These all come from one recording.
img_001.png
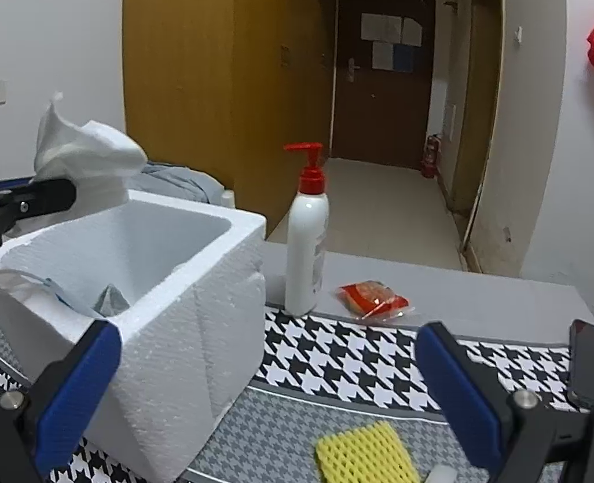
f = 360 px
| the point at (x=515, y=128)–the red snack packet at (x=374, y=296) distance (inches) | 58.4 |
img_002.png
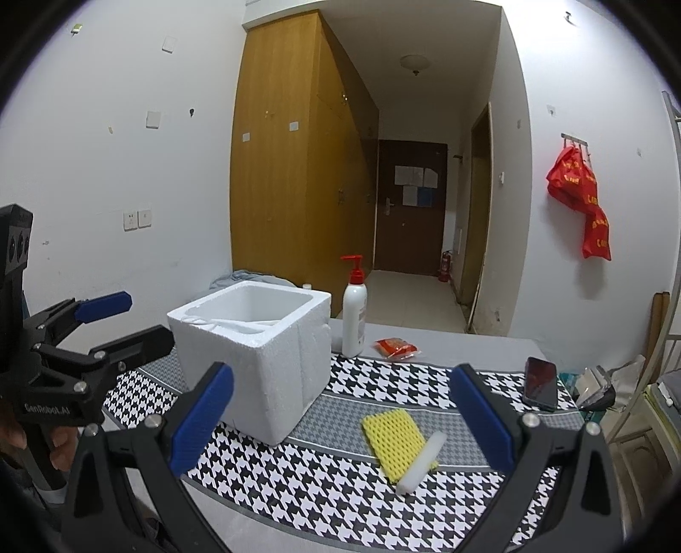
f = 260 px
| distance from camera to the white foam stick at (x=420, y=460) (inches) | 9.9 |
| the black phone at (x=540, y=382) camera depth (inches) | 14.6 |
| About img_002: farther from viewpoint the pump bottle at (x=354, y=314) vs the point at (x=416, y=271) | point at (x=416, y=271) |
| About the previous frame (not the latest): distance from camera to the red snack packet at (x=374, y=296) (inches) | 16.6 |
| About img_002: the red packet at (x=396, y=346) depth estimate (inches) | 20.0 |
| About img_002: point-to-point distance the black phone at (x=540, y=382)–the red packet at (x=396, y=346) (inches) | 12.4 |
